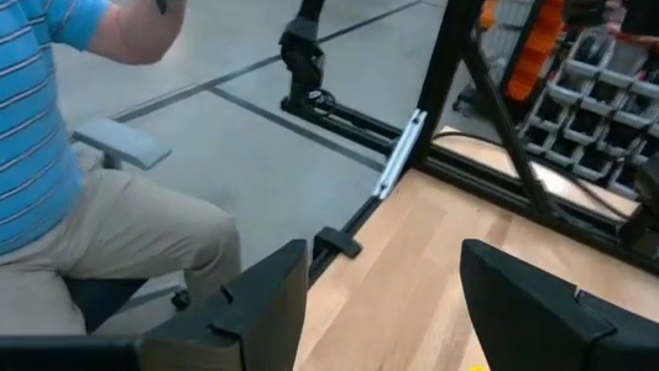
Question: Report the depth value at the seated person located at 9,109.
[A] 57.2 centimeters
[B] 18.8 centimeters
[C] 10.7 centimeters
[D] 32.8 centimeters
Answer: A

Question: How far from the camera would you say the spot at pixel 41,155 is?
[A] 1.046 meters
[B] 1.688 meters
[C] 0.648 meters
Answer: C

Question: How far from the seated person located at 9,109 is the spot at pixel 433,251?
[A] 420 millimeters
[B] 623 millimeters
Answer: B

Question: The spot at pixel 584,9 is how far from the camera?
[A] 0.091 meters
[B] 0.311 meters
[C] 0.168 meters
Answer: B

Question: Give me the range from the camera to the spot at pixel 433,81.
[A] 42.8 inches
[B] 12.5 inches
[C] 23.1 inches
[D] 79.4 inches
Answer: C

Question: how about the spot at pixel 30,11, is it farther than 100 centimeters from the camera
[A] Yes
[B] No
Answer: B

